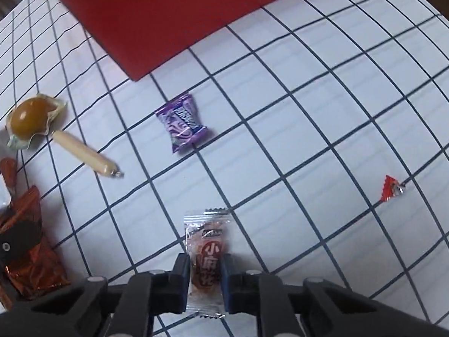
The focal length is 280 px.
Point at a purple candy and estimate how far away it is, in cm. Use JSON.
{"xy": [181, 122], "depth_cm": 18.5}
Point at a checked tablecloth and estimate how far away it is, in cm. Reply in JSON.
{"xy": [324, 118], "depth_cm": 17.1}
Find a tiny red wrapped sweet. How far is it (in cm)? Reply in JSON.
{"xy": [390, 187], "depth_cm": 15.0}
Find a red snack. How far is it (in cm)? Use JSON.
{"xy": [207, 258], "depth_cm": 15.0}
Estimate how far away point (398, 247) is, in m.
0.14
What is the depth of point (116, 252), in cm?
19.0
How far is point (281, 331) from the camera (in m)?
0.06
